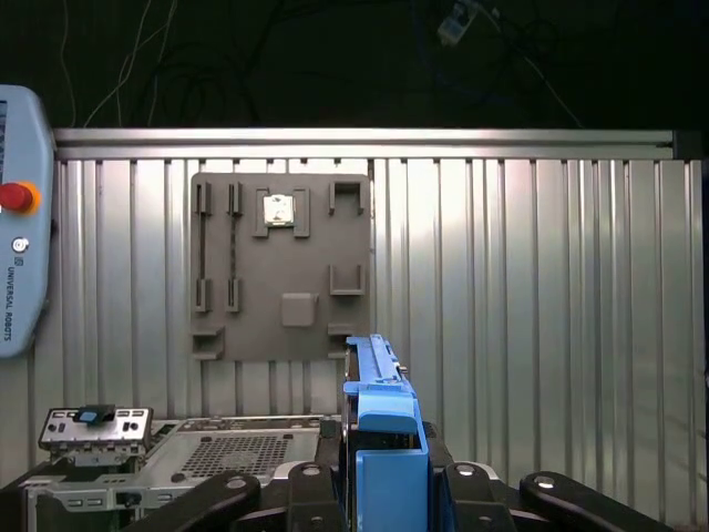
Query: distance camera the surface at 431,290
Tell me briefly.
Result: From the lens, the surface at 431,290 is about 52.9 centimeters away.
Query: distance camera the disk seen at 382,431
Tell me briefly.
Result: From the lens, the disk seen at 382,431 is about 12.7 centimeters away.
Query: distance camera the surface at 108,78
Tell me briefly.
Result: From the lens, the surface at 108,78 is about 133.4 centimeters away.
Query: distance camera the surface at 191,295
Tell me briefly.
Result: From the lens, the surface at 191,295 is about 48.6 centimeters away.
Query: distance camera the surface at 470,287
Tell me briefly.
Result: From the lens, the surface at 470,287 is about 53.1 centimeters away.
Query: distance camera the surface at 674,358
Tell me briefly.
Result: From the lens, the surface at 674,358 is about 54.5 centimeters away.
